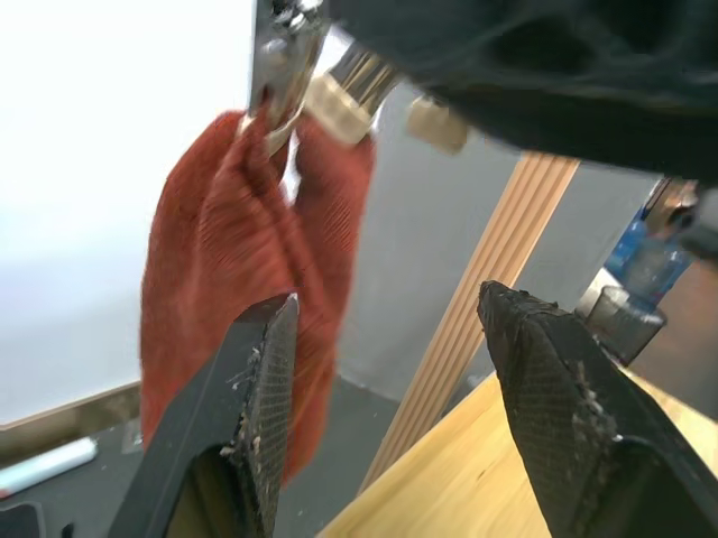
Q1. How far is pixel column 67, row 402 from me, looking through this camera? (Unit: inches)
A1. Roughly 32.6 inches.

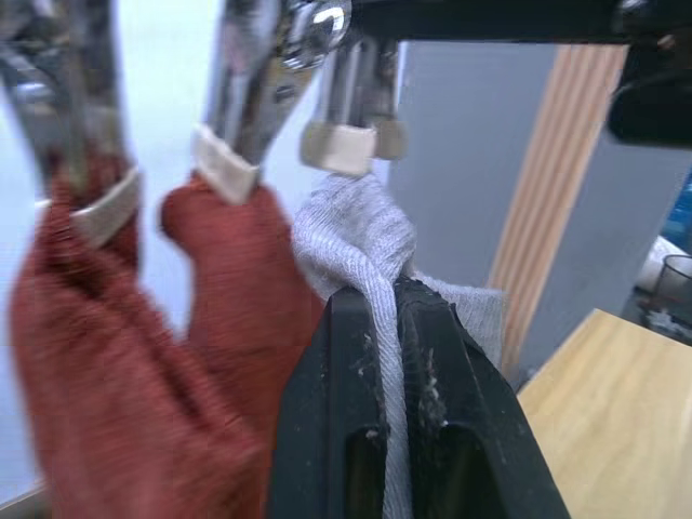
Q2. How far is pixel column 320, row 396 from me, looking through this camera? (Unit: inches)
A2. Roughly 2.5 inches.

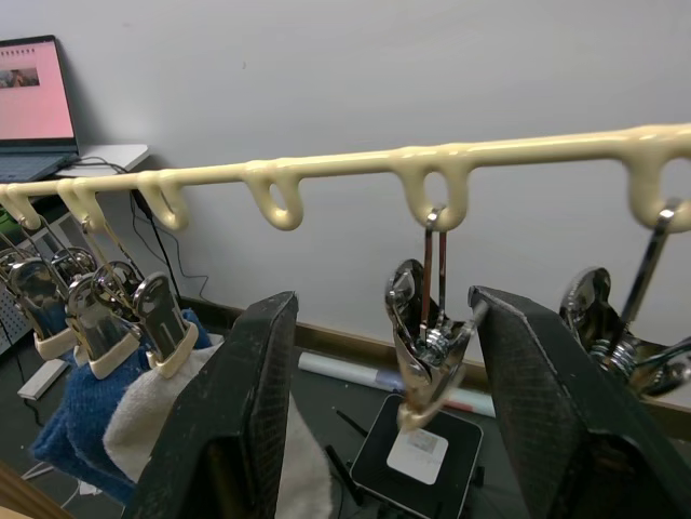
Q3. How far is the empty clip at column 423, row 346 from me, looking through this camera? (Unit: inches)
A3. Roughly 4.1 inches.

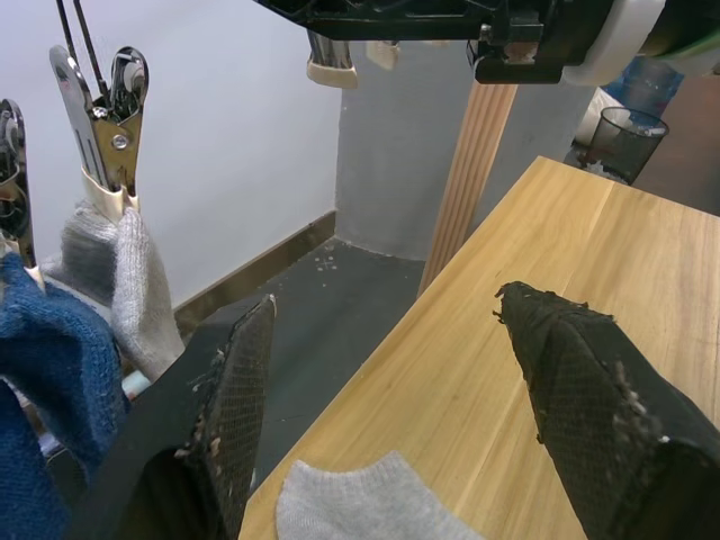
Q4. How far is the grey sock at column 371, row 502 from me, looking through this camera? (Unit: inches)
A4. Roughly 9.5 inches.

